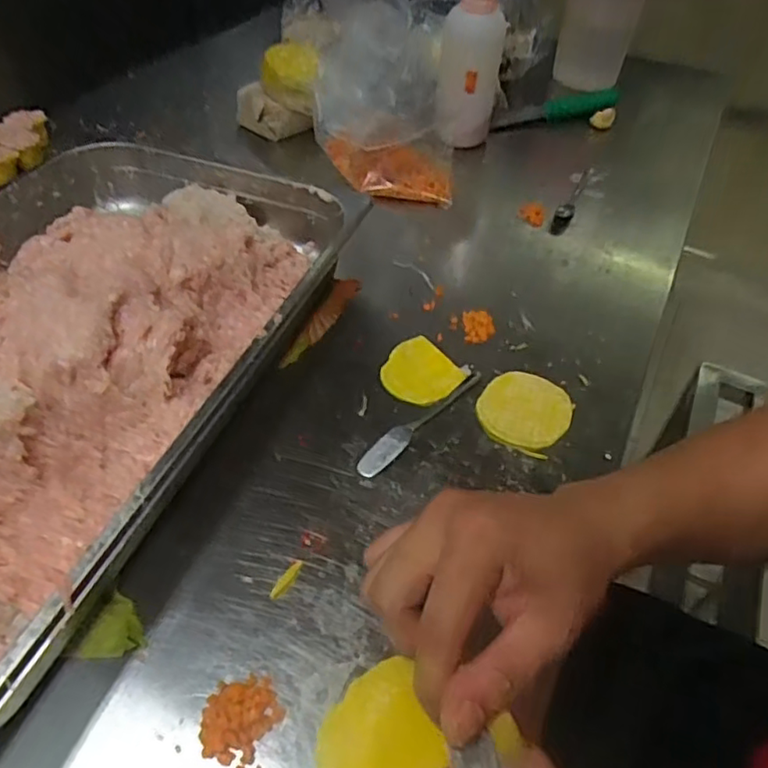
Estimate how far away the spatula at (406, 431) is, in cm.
48.2
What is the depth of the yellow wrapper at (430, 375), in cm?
51.3
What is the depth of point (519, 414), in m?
0.492
